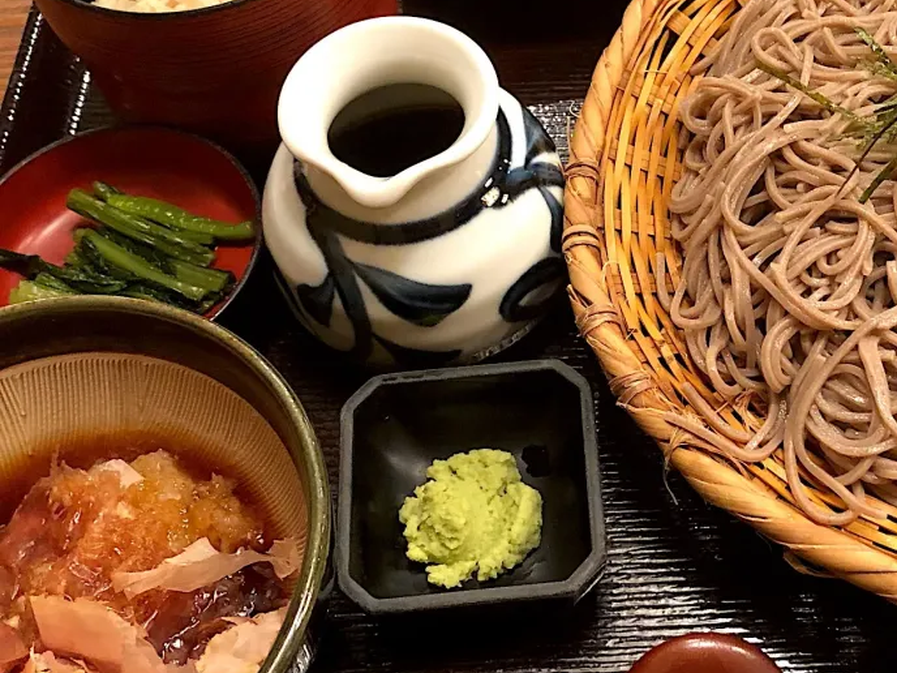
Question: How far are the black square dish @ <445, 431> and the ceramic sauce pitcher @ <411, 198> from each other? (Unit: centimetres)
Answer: About 7.1 cm, straight-line.

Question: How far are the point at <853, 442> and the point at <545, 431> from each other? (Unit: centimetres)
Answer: About 9.0 cm, straight-line.

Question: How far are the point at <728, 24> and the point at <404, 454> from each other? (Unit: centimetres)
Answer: About 18.2 cm, straight-line.

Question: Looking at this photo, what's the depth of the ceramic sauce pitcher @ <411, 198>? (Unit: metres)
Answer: Around 0.405 m.

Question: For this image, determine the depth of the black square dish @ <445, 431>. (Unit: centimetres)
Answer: Somewhere near 43.1 cm.

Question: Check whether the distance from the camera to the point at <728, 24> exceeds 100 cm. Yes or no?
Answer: No.

